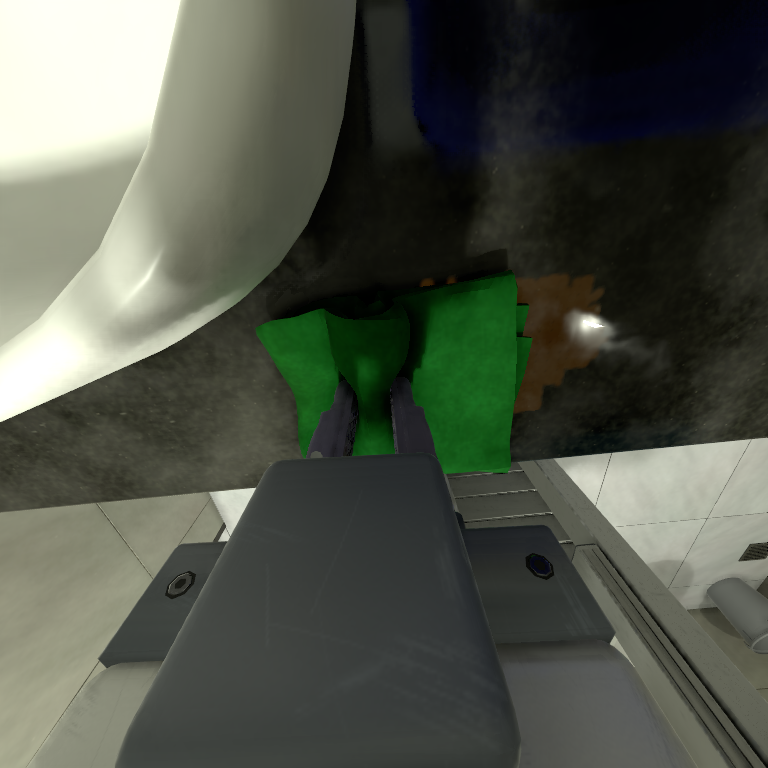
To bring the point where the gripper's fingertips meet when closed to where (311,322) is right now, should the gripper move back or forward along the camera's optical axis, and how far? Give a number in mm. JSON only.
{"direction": "back", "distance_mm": 26}

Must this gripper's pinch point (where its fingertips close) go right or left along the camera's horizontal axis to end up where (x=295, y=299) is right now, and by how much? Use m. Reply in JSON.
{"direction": "left", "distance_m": 0.045}

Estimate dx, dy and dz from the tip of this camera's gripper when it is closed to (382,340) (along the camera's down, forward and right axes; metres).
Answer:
(-0.023, -0.047, 0.005)

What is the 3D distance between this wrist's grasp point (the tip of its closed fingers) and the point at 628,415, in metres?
0.19

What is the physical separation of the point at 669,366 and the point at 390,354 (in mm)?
196

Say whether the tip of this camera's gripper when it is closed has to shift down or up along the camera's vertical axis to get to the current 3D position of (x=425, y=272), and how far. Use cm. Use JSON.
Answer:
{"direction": "up", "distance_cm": 6.7}

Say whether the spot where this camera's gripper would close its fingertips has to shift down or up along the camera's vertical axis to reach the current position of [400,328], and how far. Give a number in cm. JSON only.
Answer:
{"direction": "up", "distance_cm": 2.9}

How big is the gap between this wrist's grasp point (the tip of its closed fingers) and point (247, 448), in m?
0.11

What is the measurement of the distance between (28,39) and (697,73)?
0.865ft

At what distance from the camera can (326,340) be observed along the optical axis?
148 mm

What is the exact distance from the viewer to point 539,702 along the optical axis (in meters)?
0.04

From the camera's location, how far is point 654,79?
0.407ft

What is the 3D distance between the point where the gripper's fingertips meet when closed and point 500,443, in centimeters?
8.7

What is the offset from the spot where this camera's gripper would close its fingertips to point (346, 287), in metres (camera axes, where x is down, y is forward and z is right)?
(-0.059, -0.011, -0.016)

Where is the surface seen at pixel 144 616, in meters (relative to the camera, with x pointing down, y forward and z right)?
(0.040, 0.047, -0.041)

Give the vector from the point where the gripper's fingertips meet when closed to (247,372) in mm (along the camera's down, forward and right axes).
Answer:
(-12, 9, -82)

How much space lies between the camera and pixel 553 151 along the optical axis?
134 mm

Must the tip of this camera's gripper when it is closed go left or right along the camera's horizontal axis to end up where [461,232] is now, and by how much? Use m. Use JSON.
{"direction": "right", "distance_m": 0.047}

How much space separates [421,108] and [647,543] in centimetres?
222.5

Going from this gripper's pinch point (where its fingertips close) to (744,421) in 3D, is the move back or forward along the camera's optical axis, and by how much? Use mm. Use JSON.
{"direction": "forward", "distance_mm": 36}
